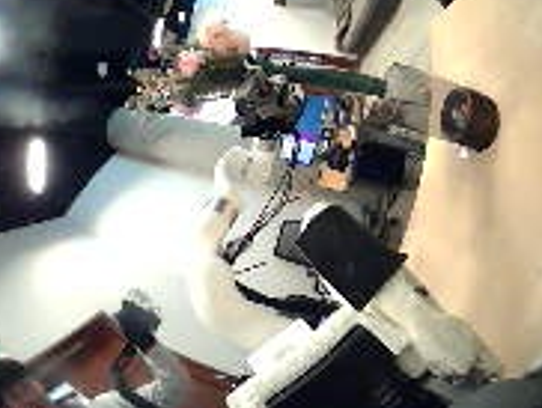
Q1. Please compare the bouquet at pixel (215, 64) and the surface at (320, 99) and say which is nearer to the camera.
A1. the bouquet at pixel (215, 64)

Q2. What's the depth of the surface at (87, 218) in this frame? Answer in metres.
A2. 2.12 metres

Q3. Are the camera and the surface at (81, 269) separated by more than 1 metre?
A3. yep

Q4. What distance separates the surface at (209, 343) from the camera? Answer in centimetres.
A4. 152 centimetres

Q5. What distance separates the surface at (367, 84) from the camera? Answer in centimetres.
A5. 38 centimetres

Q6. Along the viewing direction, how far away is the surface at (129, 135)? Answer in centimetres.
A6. 277 centimetres

